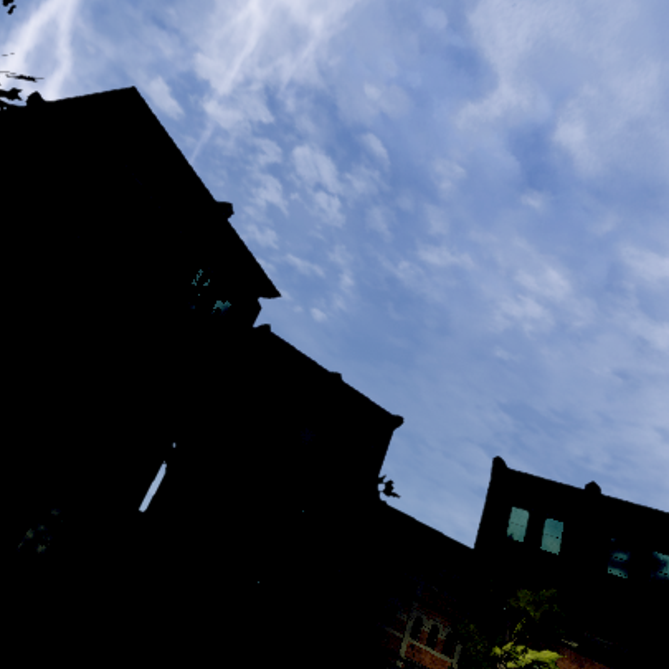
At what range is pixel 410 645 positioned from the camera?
29431 millimetres

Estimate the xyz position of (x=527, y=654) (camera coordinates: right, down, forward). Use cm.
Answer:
(838, 1423, 2641)

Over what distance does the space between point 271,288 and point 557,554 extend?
21917mm

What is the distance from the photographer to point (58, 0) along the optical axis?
69.5 meters

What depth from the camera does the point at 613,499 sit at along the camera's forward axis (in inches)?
1252

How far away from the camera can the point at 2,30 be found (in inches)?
2618

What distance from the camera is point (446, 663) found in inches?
1179

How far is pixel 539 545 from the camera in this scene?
32309 millimetres

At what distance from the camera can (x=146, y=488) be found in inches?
799

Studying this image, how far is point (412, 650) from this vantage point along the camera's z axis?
94.8ft

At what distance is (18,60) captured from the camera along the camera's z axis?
69270mm

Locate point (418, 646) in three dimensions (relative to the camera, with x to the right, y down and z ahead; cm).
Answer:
(401, 1593, 2959)

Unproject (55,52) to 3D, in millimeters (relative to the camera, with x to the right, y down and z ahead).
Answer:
(-42406, -42808, 71933)
